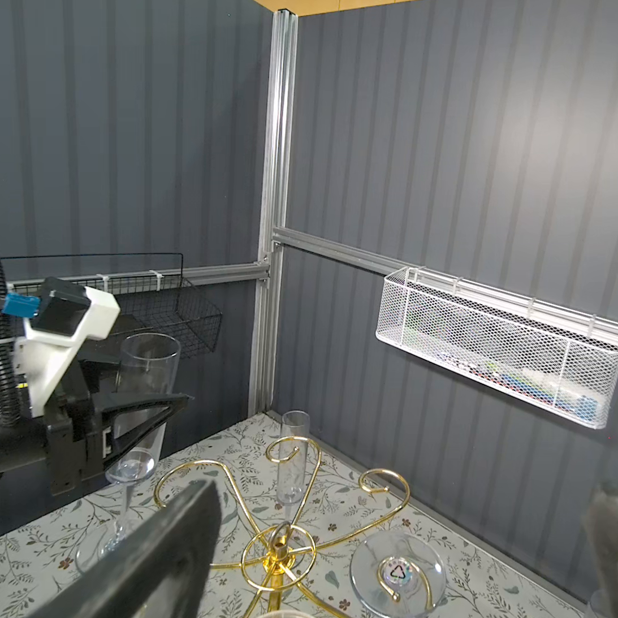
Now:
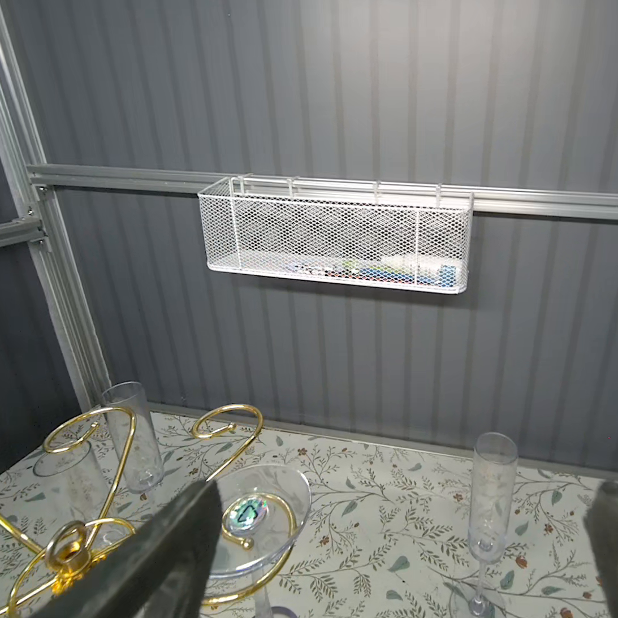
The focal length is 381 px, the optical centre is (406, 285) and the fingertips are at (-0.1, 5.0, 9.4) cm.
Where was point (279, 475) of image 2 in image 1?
[420, 549]
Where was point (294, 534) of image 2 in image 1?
[427, 610]
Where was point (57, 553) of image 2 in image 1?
[268, 539]
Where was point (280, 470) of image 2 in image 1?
[421, 545]
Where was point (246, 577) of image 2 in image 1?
out of view
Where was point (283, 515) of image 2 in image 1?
[421, 588]
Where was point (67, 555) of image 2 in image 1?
[278, 544]
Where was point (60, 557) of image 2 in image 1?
[274, 544]
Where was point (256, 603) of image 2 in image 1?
out of view
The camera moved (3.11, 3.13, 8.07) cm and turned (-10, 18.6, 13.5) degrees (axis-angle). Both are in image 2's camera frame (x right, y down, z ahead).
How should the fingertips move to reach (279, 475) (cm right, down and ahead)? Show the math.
Match in image 1: (420, 549)
Lens distortion: small
Without the rotation = (420, 549) rotated by (10, -18.6, -13.5) degrees = (349, 468)
Shift in x = 349 − 279 = 70 px
Pixels from centre = 349 − 406 = -57 px
Depth = (focal length × move right − pixels from centre × move ahead) ÷ shift = (381 × 3.11 − (-57) × 8.07) ÷ 70 = (1184.91 − (-459.99)) ÷ 70 = 1644.9 ÷ 70 = 23.5 cm
Right of the camera ≈ -7.8 cm
Down from the camera ≈ 10.9 cm
Offset = (right, down, depth) − fingertips = (-7.8, 10.9, 23.5) − (-0.1, 5.0, 9.4) = (-7.7, 5.9, 14.1) cm
Would closing now pinch that exact spot? no
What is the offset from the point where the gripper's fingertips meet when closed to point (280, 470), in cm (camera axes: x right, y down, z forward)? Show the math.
Match in image 1: (421, 545)
Lens distortion: small
Without the rotation = (421, 545) rotated by (10, -18.6, -13.5) degrees = (349, 465)
Shift in x = 349 − 280 = 69 px
Pixels from centre = 349 − 406 = -57 px
Depth = (focal length × move right − pixels from centre × move ahead) ÷ shift = (381 × 3.11 − (-57) × 8.07) ÷ 69 = (1184.91 − (-459.99)) ÷ 69 = 1644.9 ÷ 69 = 23.8 cm
Right of the camera ≈ -7.8 cm
Down from the camera ≈ 10.8 cm
Offset = (right, down, depth) − fingertips = (-7.8, 10.8, 23.8) − (-0.1, 5.0, 9.4) = (-7.7, 5.8, 14.4) cm
Would closing now pinch that exact spot? no
